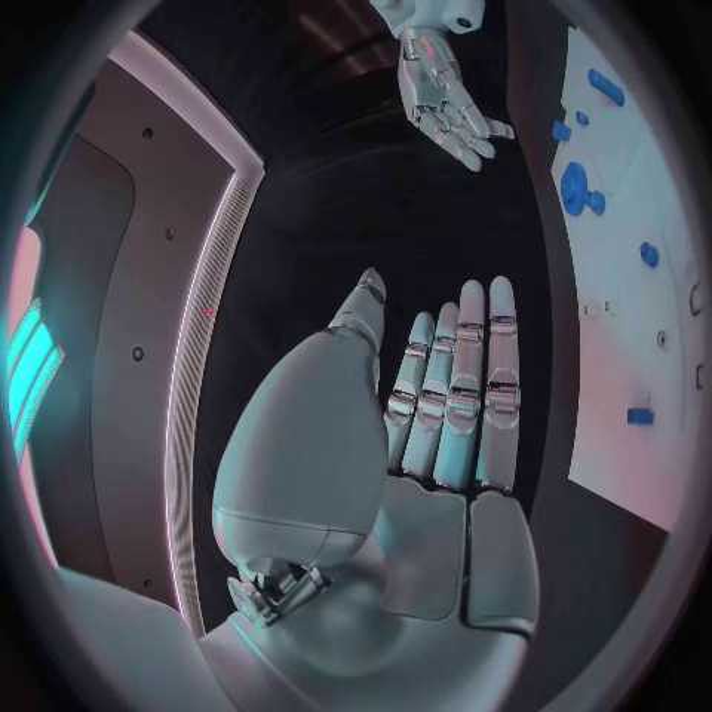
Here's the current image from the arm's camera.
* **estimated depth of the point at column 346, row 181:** 0.836 m
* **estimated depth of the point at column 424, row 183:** 0.671 m
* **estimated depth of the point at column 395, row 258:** 0.698 m
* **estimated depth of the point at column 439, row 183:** 0.646 m
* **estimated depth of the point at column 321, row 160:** 0.936 m
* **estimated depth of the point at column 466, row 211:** 0.600 m
